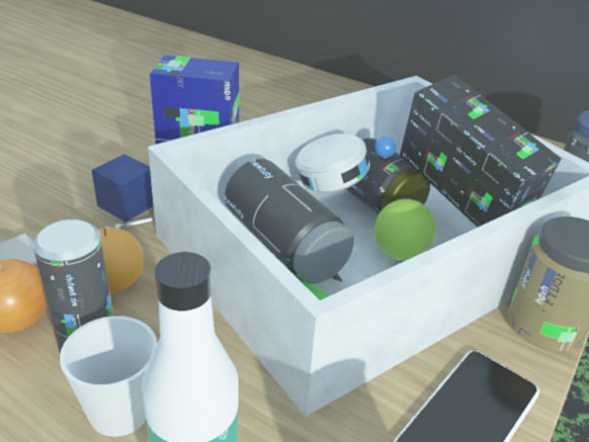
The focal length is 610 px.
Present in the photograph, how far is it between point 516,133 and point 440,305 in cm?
20.3

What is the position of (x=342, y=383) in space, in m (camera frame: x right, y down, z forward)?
(0.042, 0.143, 0.541)

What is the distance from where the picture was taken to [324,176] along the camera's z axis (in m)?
0.699

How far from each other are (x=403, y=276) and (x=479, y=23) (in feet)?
1.978

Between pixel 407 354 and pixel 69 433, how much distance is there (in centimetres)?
31.0

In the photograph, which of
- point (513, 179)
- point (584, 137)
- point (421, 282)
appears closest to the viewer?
point (421, 282)

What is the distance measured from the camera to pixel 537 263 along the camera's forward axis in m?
0.577

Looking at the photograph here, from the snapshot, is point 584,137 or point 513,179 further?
point 584,137

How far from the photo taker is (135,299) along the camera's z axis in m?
0.638

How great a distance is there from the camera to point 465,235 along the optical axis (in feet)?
1.830

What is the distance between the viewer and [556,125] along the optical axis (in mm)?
963

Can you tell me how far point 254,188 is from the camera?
653 mm

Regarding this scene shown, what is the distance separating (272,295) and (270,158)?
274 mm

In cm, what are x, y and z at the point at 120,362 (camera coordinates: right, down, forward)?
(-15.2, 12.3, 53.1)

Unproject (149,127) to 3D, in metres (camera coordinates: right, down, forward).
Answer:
(-0.223, -0.144, 0.940)

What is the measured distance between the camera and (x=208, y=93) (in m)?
0.713

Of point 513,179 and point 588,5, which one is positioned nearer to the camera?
point 513,179

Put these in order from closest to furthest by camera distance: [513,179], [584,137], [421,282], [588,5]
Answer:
[421,282] < [513,179] < [584,137] < [588,5]

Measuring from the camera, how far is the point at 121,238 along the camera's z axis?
619mm

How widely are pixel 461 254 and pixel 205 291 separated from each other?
11.53 inches

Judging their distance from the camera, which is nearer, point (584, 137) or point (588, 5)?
point (584, 137)

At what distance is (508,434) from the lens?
0.521 metres

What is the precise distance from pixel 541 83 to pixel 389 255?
449 millimetres
